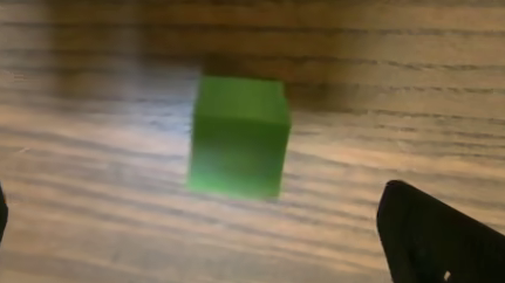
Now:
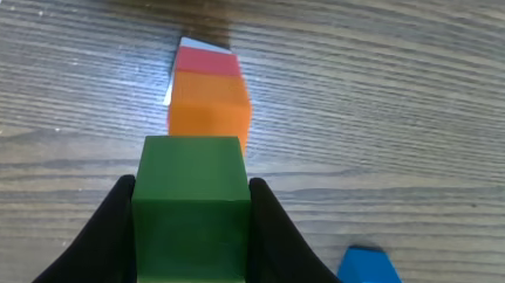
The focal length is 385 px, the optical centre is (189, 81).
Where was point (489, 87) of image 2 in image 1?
out of view
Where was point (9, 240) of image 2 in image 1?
out of view
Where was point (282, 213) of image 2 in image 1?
on the gripper
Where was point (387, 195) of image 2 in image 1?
out of view
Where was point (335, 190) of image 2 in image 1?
out of view
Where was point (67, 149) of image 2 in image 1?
out of view
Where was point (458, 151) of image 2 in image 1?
out of view
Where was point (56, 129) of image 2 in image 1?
out of view
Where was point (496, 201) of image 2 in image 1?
out of view
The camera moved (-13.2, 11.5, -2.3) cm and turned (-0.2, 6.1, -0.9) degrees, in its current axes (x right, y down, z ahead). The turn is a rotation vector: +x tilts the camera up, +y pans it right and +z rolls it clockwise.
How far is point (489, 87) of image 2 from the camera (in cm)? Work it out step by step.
Same point in image 1: out of view, so can't triangulate
Depth ≈ 19.7 cm
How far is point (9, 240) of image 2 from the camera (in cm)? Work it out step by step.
Same point in image 1: out of view, so can't triangulate
Depth ≈ 24.1 cm
